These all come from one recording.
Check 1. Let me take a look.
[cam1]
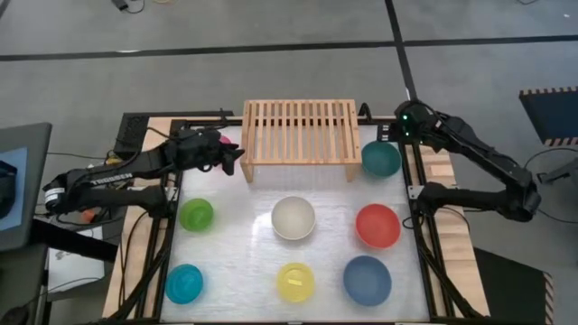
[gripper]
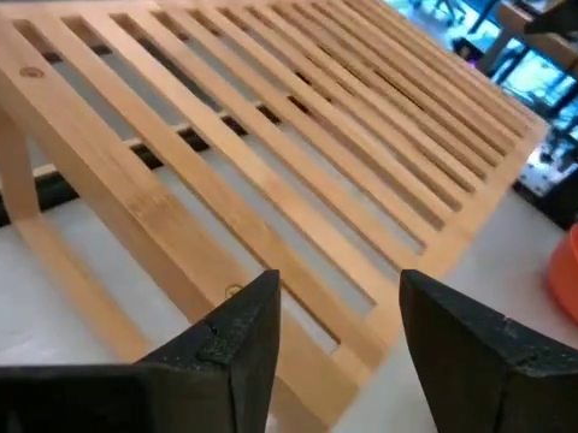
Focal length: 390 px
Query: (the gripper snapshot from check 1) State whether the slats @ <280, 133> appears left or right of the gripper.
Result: Confirmed: left.
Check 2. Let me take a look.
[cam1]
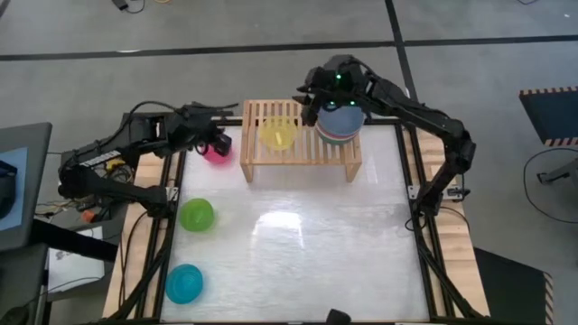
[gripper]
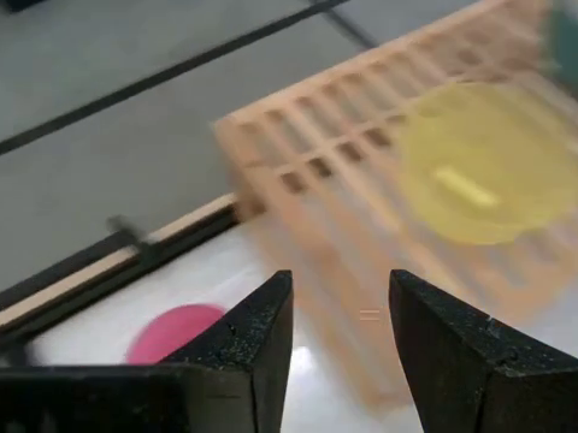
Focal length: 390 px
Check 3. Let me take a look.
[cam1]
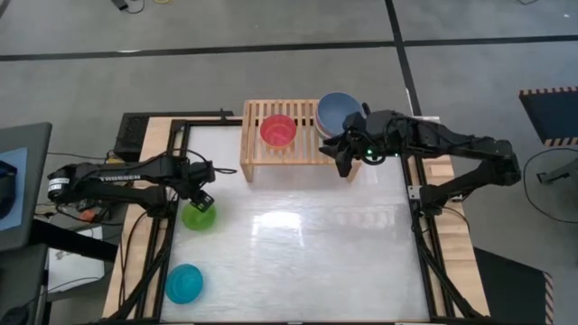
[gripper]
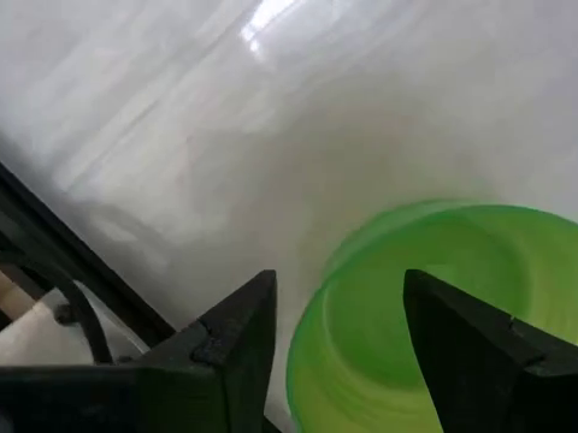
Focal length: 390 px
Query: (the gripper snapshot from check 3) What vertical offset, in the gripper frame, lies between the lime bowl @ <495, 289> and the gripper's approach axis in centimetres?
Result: Offset is 3.1 cm down.
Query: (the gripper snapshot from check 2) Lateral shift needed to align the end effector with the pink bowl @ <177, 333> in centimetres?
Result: I'd say 13.3 cm left.
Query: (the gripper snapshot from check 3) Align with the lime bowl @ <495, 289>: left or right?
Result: For the lime bowl @ <495, 289>, it's right.
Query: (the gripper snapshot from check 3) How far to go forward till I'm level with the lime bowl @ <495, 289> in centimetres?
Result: Something like 5.2 cm.
